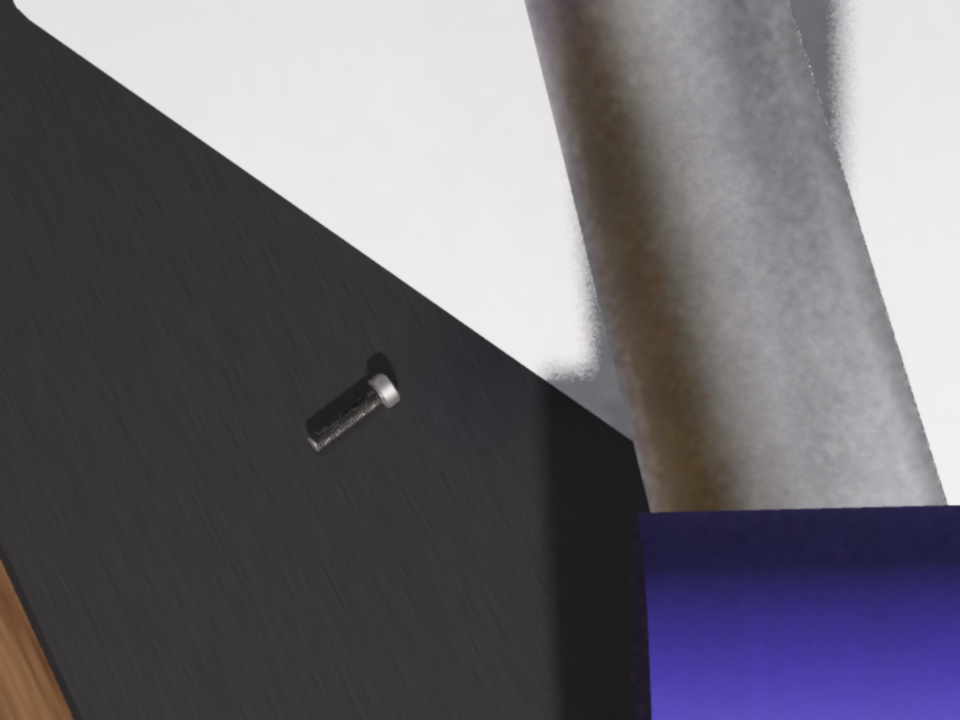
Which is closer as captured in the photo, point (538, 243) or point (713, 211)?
point (713, 211)

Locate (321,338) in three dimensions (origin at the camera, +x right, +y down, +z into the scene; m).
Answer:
(-0.044, -0.006, 1.133)

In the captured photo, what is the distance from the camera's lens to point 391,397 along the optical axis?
3.673ft

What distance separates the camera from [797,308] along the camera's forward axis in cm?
81.5

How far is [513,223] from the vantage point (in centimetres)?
114.3

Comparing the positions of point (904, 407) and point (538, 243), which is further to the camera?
point (538, 243)

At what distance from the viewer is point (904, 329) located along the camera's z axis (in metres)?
1.134

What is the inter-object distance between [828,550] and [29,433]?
1.347 feet

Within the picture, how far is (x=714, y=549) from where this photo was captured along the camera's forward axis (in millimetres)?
761

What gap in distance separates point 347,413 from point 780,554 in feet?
1.221

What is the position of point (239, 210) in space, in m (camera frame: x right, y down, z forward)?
(-0.068, -0.042, 1.144)

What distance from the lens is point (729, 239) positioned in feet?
2.722

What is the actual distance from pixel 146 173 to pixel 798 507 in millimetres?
406

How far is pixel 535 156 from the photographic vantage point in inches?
45.22

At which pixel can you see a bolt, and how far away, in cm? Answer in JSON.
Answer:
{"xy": [357, 410], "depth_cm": 112.0}

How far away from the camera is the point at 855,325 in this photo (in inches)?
32.20

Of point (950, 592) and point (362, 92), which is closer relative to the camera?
point (950, 592)

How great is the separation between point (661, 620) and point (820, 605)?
0.097 feet
